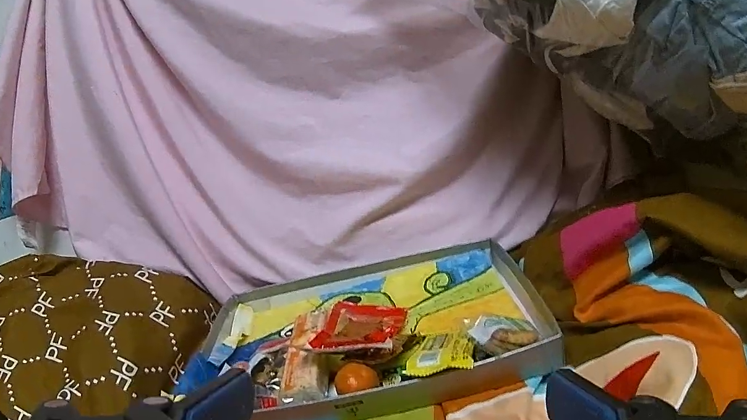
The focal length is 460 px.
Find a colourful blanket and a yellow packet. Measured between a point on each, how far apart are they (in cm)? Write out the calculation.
Colourful blanket: at (669, 297), depth: about 33.2 cm
Yellow packet: at (446, 350), depth: about 36.1 cm
Gap across the image: about 18.9 cm
Depth gap = 36.1 - 33.2 = 2.9 cm
Straight-line distance = sqrt(gap across the image^2 + depth gap^2) = sqrt(18.9^2 + 2.9^2) = 19.1 cm
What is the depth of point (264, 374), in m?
0.423
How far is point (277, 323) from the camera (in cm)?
55.7
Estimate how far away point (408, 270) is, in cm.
58.6
